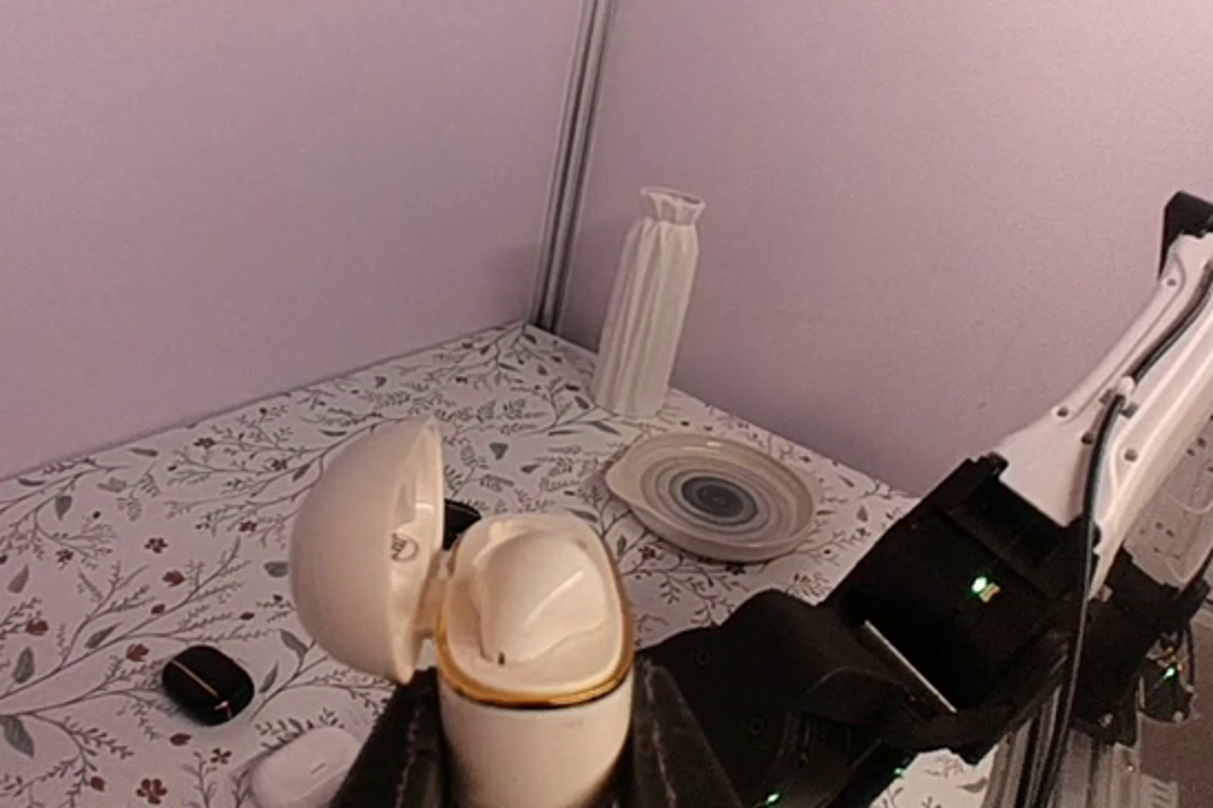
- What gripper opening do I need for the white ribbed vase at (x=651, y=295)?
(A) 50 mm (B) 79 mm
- B
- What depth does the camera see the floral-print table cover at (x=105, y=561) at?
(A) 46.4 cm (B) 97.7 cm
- A
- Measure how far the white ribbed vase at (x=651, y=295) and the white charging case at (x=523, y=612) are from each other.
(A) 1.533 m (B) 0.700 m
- B
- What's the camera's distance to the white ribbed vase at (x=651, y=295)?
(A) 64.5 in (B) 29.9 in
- B
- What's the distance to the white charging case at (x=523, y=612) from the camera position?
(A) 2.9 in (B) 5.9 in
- A
